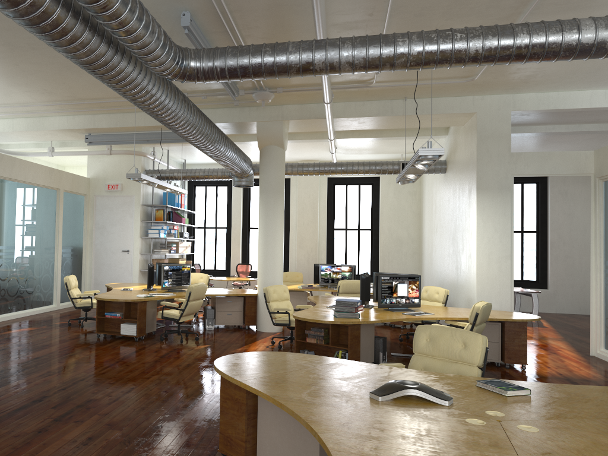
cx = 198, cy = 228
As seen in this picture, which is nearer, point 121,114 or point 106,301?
point 106,301

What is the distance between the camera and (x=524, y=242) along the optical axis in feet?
76.4

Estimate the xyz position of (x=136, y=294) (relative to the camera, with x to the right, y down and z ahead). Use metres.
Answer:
(-1.17, 1.24, 9.90)

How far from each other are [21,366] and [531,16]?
769 cm

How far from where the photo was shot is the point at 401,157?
1559 centimetres

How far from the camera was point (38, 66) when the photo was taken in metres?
8.27

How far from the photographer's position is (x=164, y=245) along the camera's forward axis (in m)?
15.3

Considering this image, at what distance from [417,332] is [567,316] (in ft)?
40.5

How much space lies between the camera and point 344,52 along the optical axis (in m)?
4.96

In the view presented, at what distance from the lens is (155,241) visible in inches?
612

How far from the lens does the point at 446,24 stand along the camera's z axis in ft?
21.1

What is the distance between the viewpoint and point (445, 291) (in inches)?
373

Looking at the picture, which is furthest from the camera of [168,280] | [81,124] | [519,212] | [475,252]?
[519,212]

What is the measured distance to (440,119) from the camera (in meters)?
9.86

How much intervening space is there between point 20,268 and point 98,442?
317 inches

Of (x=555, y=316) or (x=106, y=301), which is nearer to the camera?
(x=106, y=301)

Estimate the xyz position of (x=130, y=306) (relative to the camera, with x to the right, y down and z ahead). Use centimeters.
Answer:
(-122, 140, 936)

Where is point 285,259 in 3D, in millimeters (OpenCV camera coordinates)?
(2830, 1032, 17112)

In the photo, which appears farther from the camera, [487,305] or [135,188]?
[135,188]

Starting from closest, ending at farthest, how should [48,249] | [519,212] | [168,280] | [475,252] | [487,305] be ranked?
[487,305], [475,252], [168,280], [48,249], [519,212]

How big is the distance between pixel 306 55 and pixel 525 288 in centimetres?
1279

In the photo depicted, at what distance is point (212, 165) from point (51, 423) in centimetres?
1353

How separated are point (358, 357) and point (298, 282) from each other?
740 centimetres
